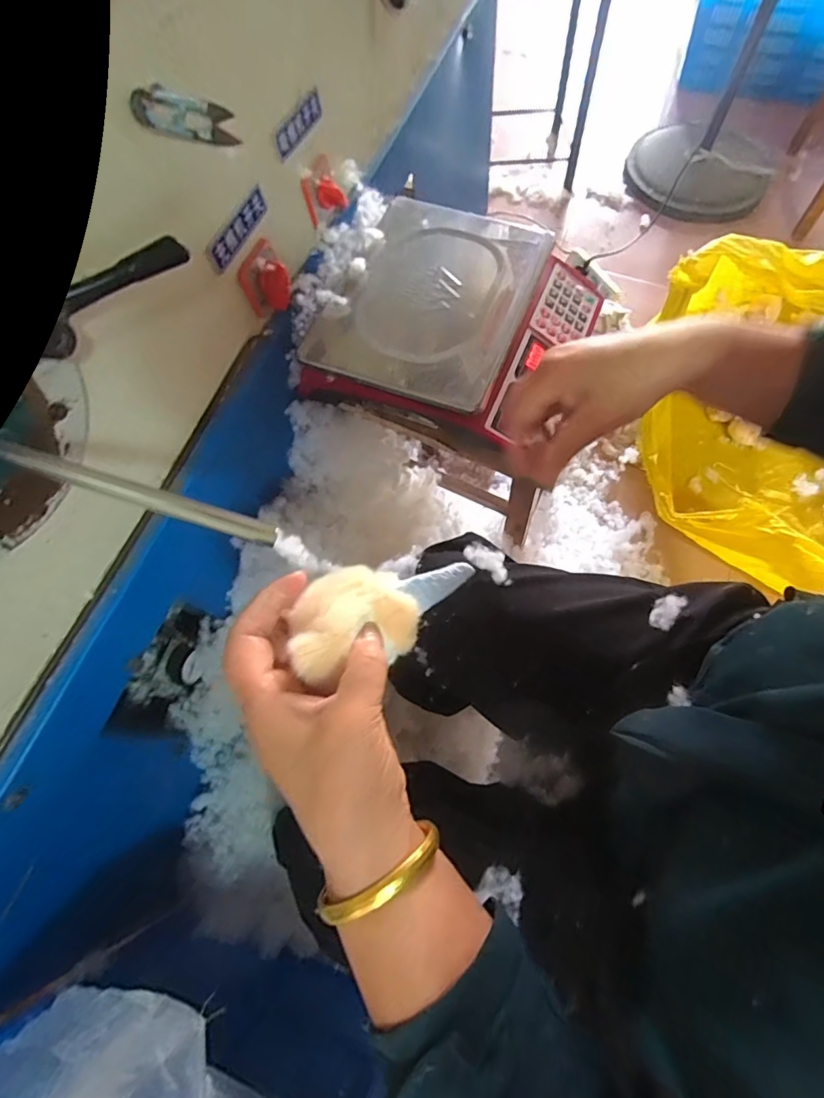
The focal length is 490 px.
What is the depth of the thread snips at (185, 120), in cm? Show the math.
Endpoints: (128, 103), (241, 141)
Real size ~ 9.7 cm
Apparent size = sqrt((241 - 128)**2 + (141 - 103)**2) = 119 px
Distance from the camera = focal length * real size / apparent size = 490 * 9.7 / 119 = 39.9 cm
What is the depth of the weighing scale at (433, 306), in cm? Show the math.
Endpoints: (300, 390), (604, 294)
Real size ~ 40.9 cm
Apparent size = sqrt((604 - 300)**2 + (390 - 294)**2) = 319 px
Distance from the camera = focal length * real size / apparent size = 490 * 40.9 / 319 = 62.8 cm
